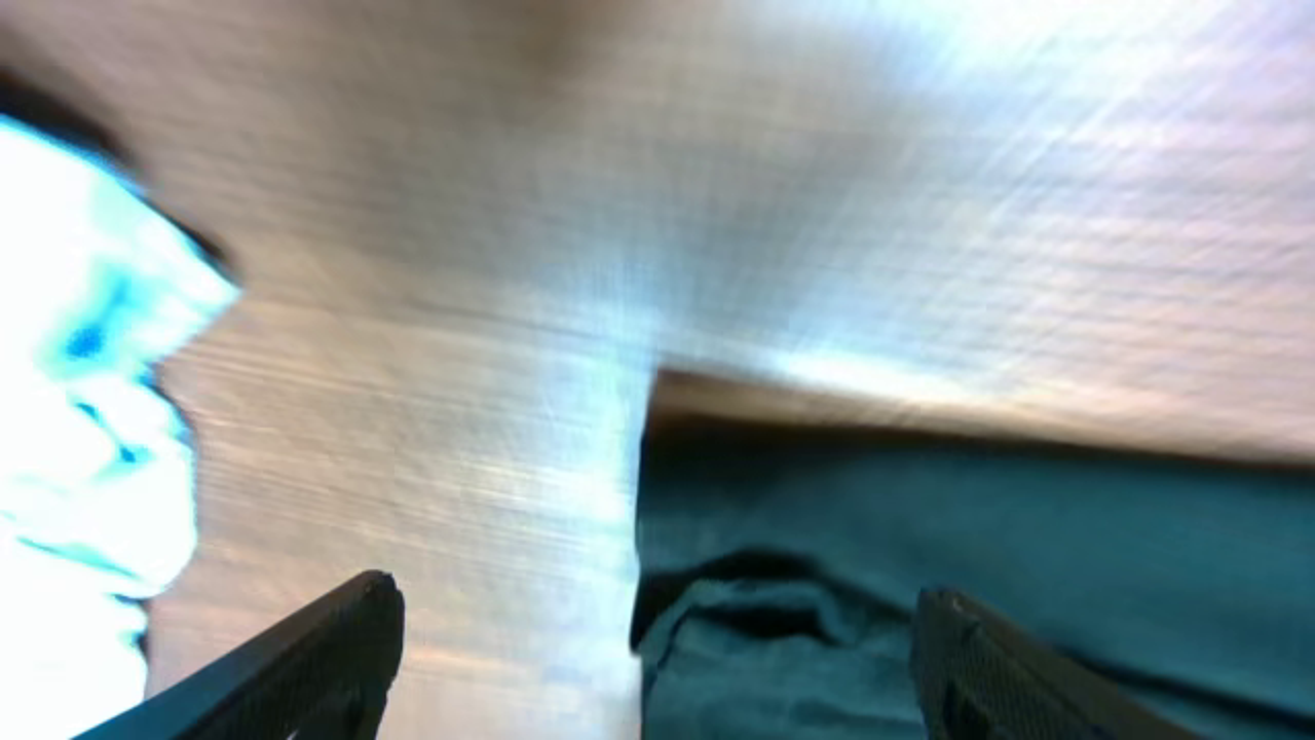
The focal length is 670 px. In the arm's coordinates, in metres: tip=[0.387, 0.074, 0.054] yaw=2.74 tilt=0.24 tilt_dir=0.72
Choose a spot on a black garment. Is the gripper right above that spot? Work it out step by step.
Black garment: pixel (1139, 553)
Where the gripper would land: (689, 336)
Gap right in the image ≈ 0.120 m
Gap up in the image ≈ -0.057 m
Image right, in the arm's axes = (cos(yaw), sin(yaw)) = (cos(2.74), sin(2.74)) = (-0.920, 0.391)
Image up, in the arm's axes = (-sin(yaw), cos(yaw)) = (-0.391, -0.920)
Move = gap right · image right + gap up · image up = 0.120 · (-0.920, 0.391) + (-0.057) · (-0.391, -0.920) = (-0.088, 0.099) m
Target = tip + move = (0.387, 0.074) + (-0.088, 0.099) = (0.299, 0.173) m
Distance to move = √((-0.088)² + 0.099²) = 0.132 m
Lined up (within 0.02 m)? 0.132 ≥ 0.02, so no
